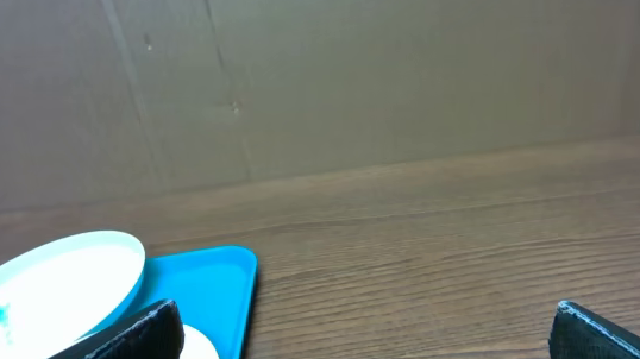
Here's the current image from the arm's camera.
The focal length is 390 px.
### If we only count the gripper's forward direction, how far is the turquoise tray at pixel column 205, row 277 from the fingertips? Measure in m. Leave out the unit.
0.265

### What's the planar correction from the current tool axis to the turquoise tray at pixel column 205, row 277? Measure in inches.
left by 6.9 and down by 7.9

